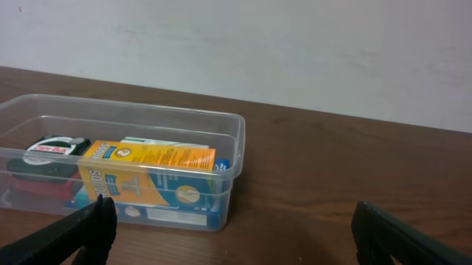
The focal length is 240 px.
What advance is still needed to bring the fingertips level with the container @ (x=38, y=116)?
about 24.3 centimeters

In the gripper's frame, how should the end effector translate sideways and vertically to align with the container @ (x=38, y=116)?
left 28.1 centimeters, down 5.0 centimeters

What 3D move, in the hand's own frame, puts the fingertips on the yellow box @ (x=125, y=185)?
left 11.2 centimeters, down 8.1 centimeters, forward 12.8 centimeters

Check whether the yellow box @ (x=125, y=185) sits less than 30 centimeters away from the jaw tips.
yes

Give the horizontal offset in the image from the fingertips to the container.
left 28.1 centimeters

